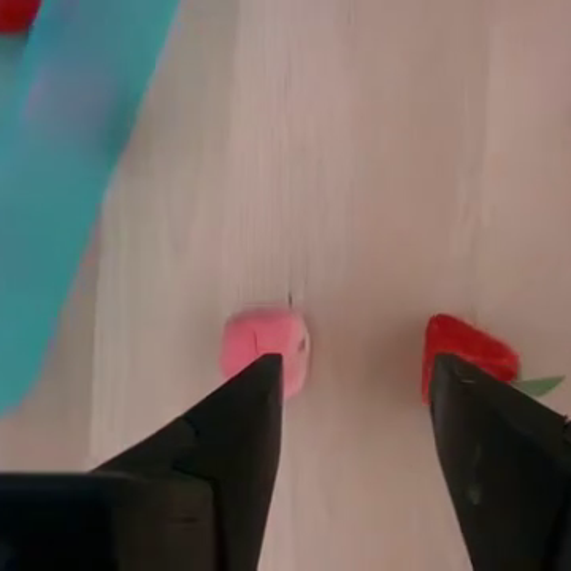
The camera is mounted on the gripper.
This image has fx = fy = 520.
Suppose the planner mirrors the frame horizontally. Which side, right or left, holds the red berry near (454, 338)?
left
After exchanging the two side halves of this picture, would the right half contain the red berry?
no
